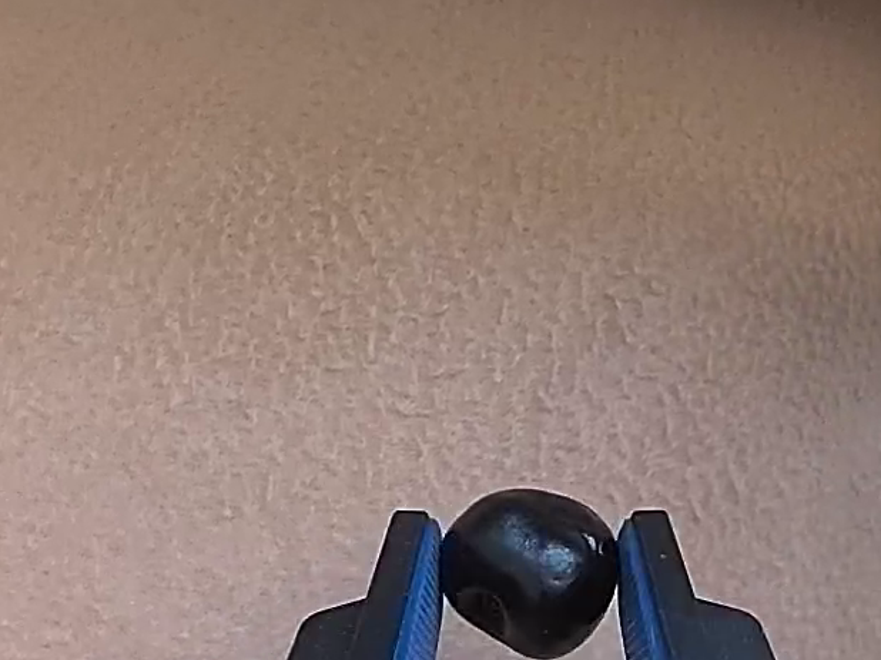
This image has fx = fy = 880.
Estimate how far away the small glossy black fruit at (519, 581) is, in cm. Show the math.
Actual span ≈ 2.2 cm
Endpoints: (487, 634), (572, 499)
Span in pixels = √((572 - 487)² + (634 - 499)²) = 160 px
Depth = focal length × actual span / span in pixels = 880 × 2.2 / 160 = 12.1 cm
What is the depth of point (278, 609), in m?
0.141
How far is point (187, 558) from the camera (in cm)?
13.8
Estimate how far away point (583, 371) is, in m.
0.178
